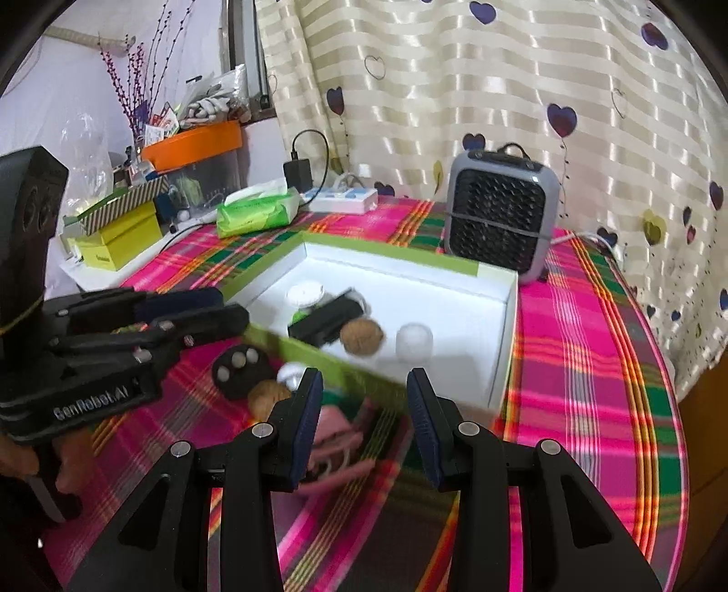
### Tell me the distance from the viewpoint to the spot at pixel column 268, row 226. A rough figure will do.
Around 16 in

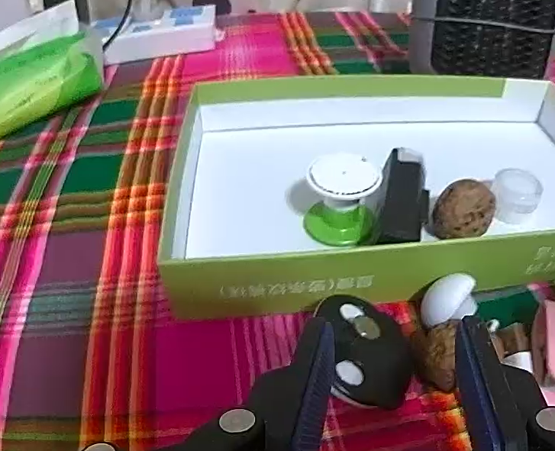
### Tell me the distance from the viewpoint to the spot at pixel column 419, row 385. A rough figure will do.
Around 6 in

